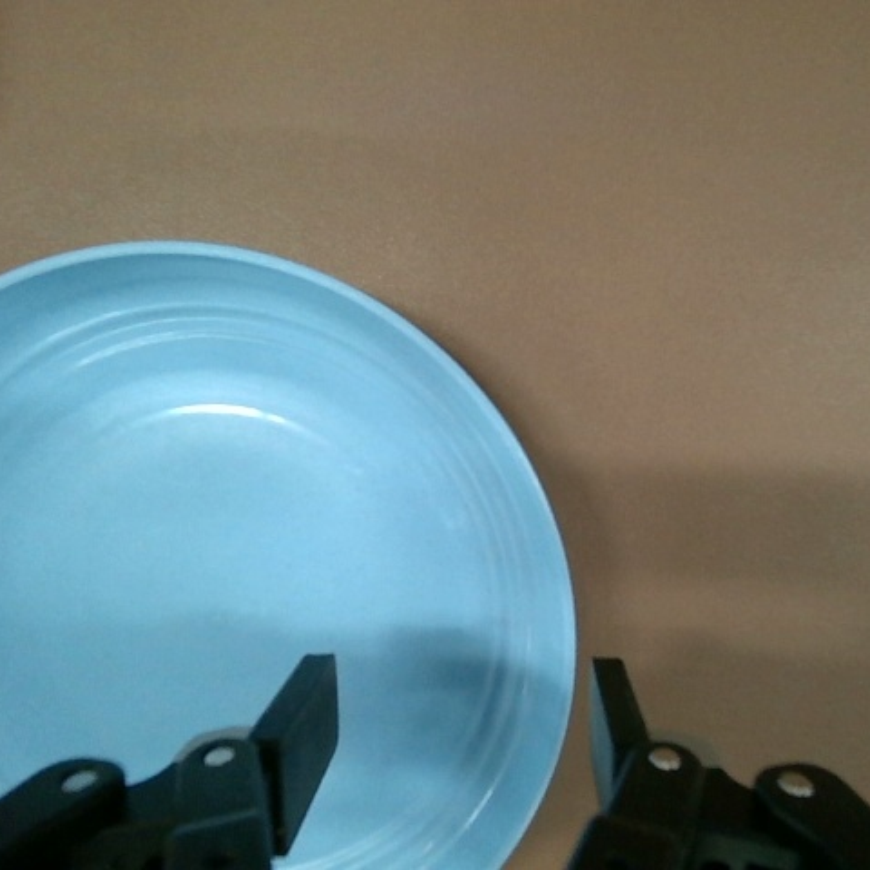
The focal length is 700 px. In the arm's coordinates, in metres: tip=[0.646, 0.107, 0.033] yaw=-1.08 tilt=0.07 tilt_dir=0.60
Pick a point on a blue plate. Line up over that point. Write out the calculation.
Blue plate: at (203, 546)
Spot straight below the gripper: (473, 655)
Error right in the image ~ -0.074 m
Error up in the image ~ 0.029 m
Image right, in the arm's axes = (cos(yaw), sin(yaw)) = (cos(-1.08), sin(-1.08)) = (0.471, -0.882)
Image up, in the arm's axes = (-sin(yaw), cos(yaw)) = (0.882, 0.471)
Move = error right * image right + error up * image up = -0.074 * (0.471, -0.882) + 0.029 * (0.882, 0.471) = (-0.009, 0.079) m
New position = tip + move = (0.646, 0.107) + (-0.009, 0.079) = (0.637, 0.186) m
Length of the move = sqrt((-0.009)**2 + 0.079**2) = 0.080 m
Lined up to begin with (within 0.02 m)? 0.080 >= 0.02, so no
